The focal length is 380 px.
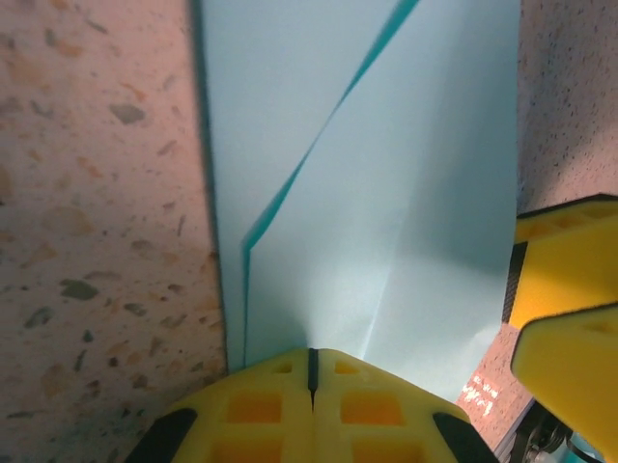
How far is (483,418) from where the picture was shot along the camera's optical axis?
0.754 ft

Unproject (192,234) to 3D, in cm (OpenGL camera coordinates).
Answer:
(-2.0, -0.1, -6.4)

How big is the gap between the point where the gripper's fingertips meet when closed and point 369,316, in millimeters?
22

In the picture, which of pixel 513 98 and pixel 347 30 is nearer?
pixel 347 30

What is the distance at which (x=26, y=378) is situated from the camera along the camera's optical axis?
2.12 inches

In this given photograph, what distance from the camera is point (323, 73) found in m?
0.071

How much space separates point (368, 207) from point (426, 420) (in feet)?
0.155

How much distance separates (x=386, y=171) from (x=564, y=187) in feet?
0.501

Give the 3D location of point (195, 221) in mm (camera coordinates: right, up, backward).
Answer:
(-19, 2, -64)

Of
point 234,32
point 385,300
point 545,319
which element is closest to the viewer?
point 234,32

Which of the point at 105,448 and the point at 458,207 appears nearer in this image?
the point at 105,448

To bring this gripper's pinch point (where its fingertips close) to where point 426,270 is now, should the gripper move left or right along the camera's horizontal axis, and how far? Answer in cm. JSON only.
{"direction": "right", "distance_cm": 3.4}

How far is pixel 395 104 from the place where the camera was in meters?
0.086

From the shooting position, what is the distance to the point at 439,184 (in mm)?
104

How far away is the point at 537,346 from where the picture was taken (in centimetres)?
8.2

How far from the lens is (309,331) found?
9.1 cm

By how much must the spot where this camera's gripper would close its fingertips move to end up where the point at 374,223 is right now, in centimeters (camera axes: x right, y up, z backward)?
(1.5, 3.6, 0.0)

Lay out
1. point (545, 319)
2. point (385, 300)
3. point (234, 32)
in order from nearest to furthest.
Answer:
point (234, 32)
point (545, 319)
point (385, 300)

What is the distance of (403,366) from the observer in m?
0.121

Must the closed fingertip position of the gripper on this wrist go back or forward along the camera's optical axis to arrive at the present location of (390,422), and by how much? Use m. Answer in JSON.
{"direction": "back", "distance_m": 0.023}

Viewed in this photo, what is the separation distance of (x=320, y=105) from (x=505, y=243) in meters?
0.085

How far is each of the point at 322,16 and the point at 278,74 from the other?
14mm

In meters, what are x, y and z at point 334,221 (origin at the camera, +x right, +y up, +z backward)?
(0.006, 0.002, -0.085)

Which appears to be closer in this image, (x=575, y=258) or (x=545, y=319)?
(x=545, y=319)

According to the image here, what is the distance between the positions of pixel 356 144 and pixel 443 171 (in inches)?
1.36

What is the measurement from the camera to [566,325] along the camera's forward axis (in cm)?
7.9

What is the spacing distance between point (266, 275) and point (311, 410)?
2.7 cm
